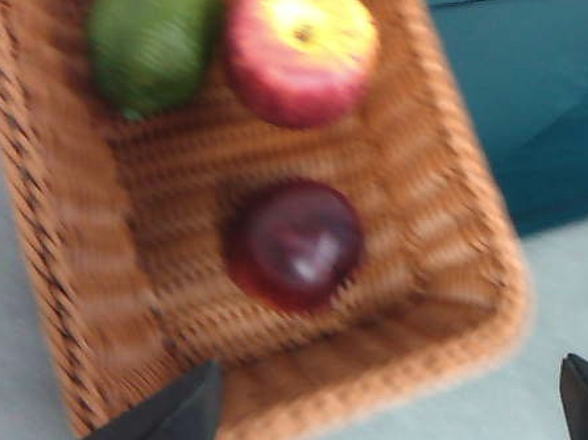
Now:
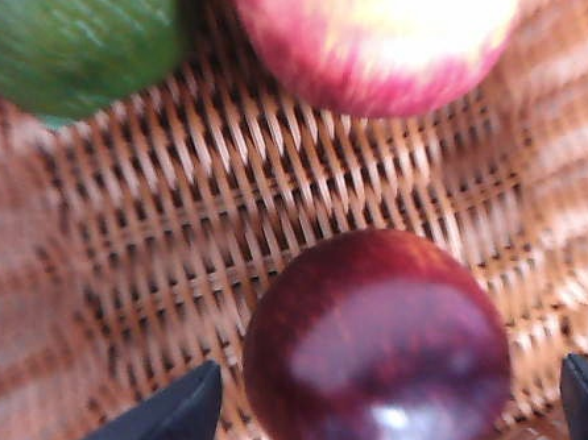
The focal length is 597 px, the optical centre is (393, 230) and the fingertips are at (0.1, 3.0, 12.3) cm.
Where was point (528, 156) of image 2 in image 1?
[382, 161]
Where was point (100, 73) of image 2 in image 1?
[160, 88]
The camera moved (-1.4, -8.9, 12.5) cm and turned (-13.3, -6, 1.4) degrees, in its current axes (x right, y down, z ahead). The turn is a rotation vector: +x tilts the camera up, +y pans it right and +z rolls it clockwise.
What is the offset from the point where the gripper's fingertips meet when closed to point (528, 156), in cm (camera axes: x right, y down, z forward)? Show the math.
Same point in image 1: (382, 161)
Lens distortion: small
With the camera's turn undone = (382, 161) rotated by (13.3, 6, -1.4) degrees = (443, 13)
Shift in y = 13 − 156 = -143 px
Pixels from centre = 13 − 230 = -217 px
Depth = (focal length × move down − pixels from centre × move ahead) / shift = (597 × (-8.9) − (-217) × 12.5) / (-143) = (-5313.3 − (-2712.5)) / (-143) = -2600.8 / (-143) = 18.2 cm
Right of the camera = (x − centre x) × depth / focal length = (528 − 393) × 18.2 / 597 = 4.1 cm
Down from the camera = (y − centre y) × depth / focal length = (156 − 230) × 18.2 / 597 = -2.3 cm
Offset = (right, down, depth) − fingertips = (4.1, -2.3, 18.2) − (0.1, 3.0, 12.3) = (4.0, -5.3, 5.9) cm
If I closed now, would that point be between the fingertips? no
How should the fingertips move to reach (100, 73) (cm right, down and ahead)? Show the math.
Same point in image 1: (160, 88)
Lens distortion: small
With the camera's turn undone = (160, 88) rotated by (13.3, 6, -1.4) degrees = (208, -56)
Shift in y = -56 − 73 = -129 px
Pixels from centre = -56 − 230 = -286 px
Depth = (focal length × move down − pixels from centre × move ahead) / shift = (597 × (-8.9) − (-286) × 12.5) / (-129) = (-5313.3 − (-3575)) / (-129) = -1738.3 / (-129) = 13.5 cm
Right of the camera = (x − centre x) × depth / focal length = (100 − 393) × 13.5 / 597 = -6.6 cm
Down from the camera = (y − centre y) × depth / focal length = (73 − 230) × 13.5 / 597 = -3.6 cm
Offset = (right, down, depth) − fingertips = (-6.6, -3.6, 13.5) − (0.1, 3.0, 12.3) = (-6.7, -6.6, 1.2) cm
If I closed now, would that point be between the fingertips? no
